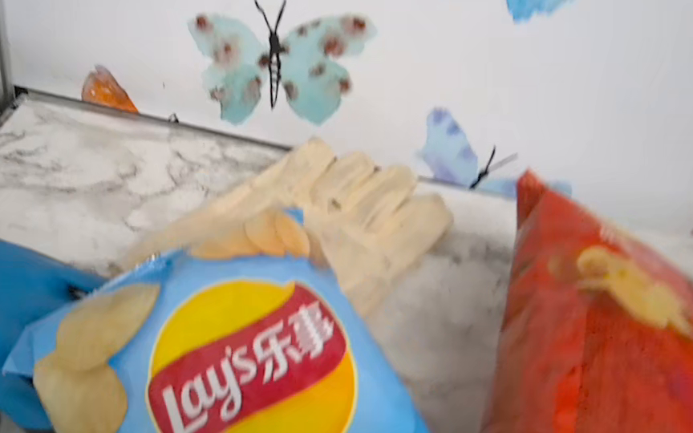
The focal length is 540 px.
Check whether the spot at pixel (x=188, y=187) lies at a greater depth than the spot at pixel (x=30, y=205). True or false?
true
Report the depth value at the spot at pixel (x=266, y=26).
44.8 cm
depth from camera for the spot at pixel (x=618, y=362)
25.3 cm
